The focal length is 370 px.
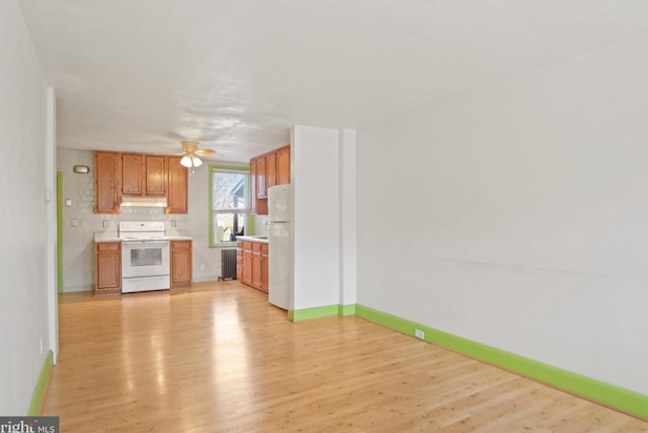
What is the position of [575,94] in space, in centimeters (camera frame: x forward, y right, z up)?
(278, 187, 91)

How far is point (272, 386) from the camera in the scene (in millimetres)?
2920

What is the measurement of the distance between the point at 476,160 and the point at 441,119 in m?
0.63

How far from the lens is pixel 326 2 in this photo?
2053mm

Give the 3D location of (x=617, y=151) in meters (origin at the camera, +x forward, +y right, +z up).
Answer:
(2.57, 2.02, 0.44)

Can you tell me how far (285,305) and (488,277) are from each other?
9.29ft

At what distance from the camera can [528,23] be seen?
2.29 metres

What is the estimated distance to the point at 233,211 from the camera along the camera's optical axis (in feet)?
26.5

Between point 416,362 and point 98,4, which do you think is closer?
point 98,4

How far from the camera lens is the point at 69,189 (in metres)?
6.59

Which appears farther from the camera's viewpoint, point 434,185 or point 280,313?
point 280,313

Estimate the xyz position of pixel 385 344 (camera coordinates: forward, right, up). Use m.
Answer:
(3.91, 0.65, -1.34)

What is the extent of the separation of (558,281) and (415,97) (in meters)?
2.08

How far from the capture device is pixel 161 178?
711cm

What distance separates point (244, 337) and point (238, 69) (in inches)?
109

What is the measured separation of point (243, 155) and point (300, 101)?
3.37 m

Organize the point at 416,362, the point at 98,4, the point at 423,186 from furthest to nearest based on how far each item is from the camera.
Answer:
the point at 423,186 → the point at 416,362 → the point at 98,4

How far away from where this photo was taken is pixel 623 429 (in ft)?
7.63

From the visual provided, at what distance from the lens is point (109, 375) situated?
312cm

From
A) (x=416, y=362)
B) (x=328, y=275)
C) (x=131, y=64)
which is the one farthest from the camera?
(x=328, y=275)

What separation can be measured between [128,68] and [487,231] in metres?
3.36

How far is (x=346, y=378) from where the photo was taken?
10.1ft

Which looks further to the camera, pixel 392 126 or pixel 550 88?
pixel 392 126
